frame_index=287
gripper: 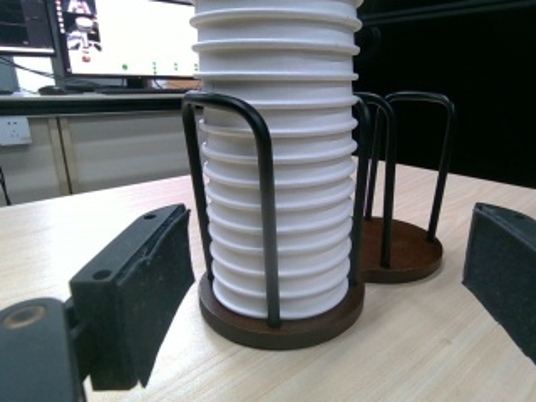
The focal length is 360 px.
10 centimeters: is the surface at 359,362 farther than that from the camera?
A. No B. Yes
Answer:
B. Yes
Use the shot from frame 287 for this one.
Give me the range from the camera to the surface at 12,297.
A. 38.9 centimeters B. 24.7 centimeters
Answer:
B. 24.7 centimeters
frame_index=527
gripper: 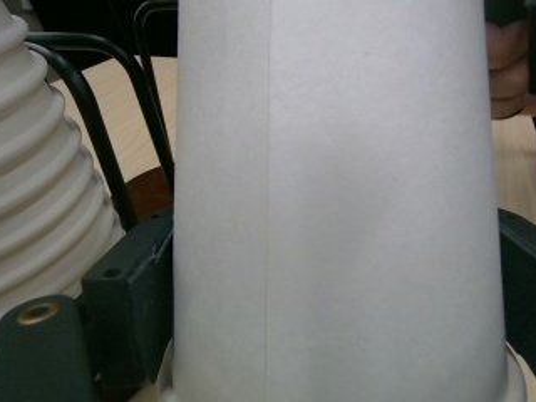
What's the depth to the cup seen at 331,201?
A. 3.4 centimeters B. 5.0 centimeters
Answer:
B. 5.0 centimeters
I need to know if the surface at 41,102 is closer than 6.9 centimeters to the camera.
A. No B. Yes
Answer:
A. No
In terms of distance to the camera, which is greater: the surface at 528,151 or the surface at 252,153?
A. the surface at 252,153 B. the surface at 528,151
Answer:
B. the surface at 528,151
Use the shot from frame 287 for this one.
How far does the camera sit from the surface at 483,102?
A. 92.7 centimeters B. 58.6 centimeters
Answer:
A. 92.7 centimeters
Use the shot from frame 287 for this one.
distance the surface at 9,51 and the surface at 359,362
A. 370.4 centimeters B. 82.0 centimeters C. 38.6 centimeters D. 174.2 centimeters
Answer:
D. 174.2 centimeters
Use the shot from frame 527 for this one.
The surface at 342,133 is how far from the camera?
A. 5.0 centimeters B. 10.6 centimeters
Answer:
A. 5.0 centimeters
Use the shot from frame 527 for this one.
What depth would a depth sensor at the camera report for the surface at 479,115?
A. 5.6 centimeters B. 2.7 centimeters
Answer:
A. 5.6 centimeters
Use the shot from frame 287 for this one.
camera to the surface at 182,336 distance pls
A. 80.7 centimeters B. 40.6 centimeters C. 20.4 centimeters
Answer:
C. 20.4 centimeters
